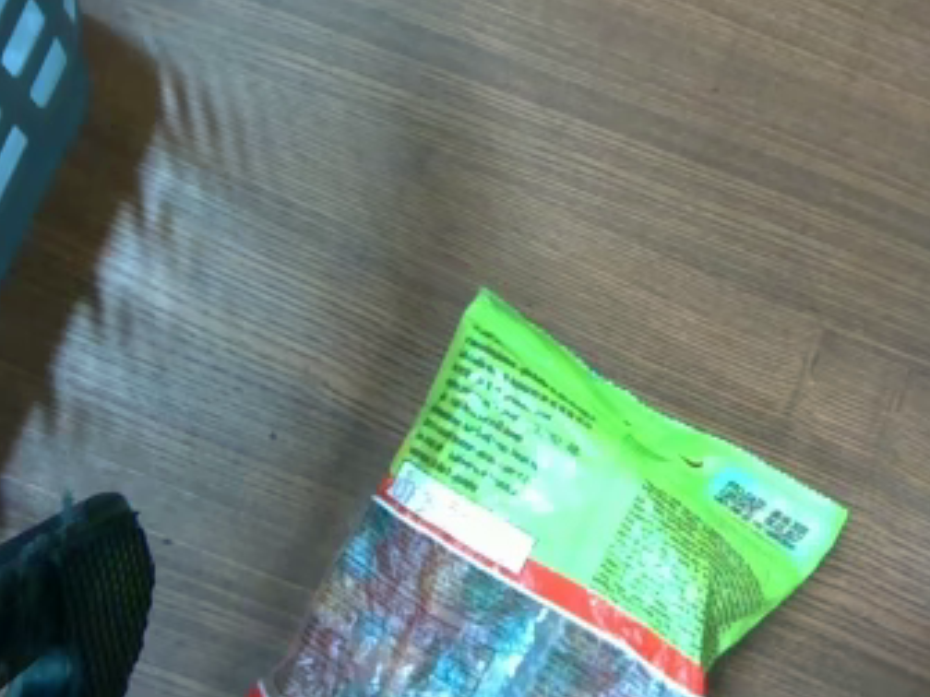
### What distance separates the snack bag at [582, 543] from the camera?
a) 27.0 cm
b) 13.8 cm
a

### Give the lateral move that would center the gripper on the snack bag at [582, 543]. Use centimeters.
0.4 cm to the left.

